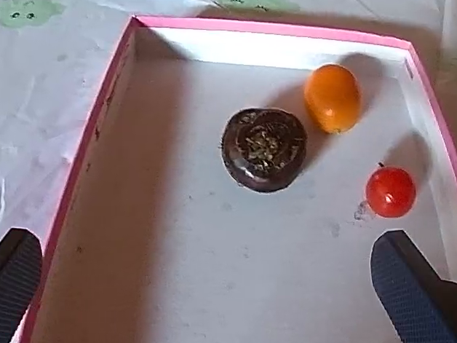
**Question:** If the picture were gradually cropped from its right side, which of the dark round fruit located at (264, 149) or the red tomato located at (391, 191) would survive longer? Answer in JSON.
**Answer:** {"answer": "the dark round fruit"}

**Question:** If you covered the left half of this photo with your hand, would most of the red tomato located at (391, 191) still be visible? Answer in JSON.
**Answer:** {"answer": "yes"}

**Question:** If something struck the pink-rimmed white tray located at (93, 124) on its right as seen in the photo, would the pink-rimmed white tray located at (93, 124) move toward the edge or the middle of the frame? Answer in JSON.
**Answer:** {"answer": "the edge"}

